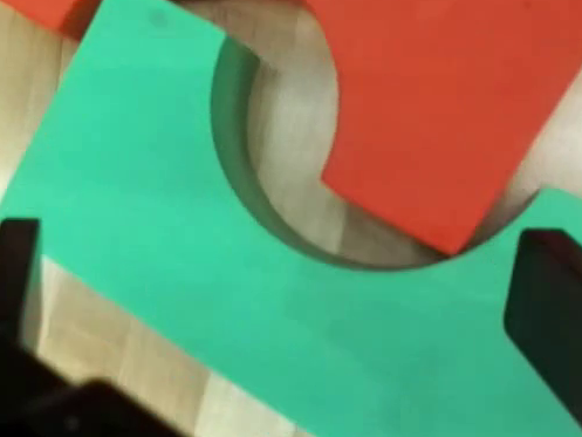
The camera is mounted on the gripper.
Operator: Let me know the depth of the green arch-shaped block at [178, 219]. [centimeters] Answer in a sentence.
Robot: From the lens, the green arch-shaped block at [178, 219] is about 21.2 cm away.
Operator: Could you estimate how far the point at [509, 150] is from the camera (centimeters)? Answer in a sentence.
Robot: The estimated depth of the point at [509, 150] from the camera is 20.1 cm.
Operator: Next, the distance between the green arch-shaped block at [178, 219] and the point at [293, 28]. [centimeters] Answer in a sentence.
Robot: As the crow flies, the green arch-shaped block at [178, 219] to the point at [293, 28] is 7.2 cm.
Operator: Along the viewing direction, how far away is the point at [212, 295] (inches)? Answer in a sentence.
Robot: Seen from the camera, the point at [212, 295] lies at a depth of 8.2 in.
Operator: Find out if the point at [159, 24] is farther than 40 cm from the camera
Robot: no
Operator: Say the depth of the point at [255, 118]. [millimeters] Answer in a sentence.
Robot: From the viewpoint of this photo, the point at [255, 118] is 251 mm away.
